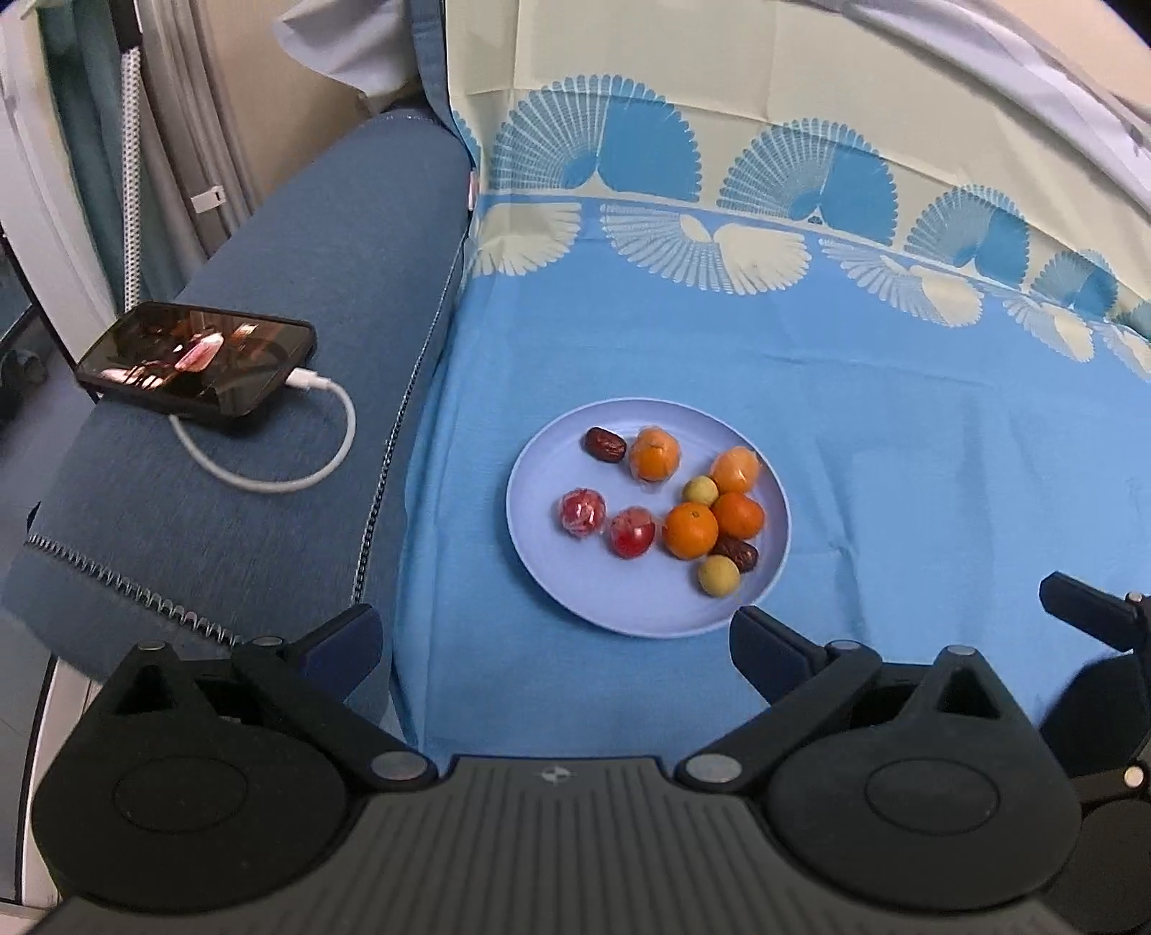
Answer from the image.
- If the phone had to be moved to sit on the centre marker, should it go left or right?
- right
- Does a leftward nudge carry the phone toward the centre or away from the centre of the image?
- away from the centre
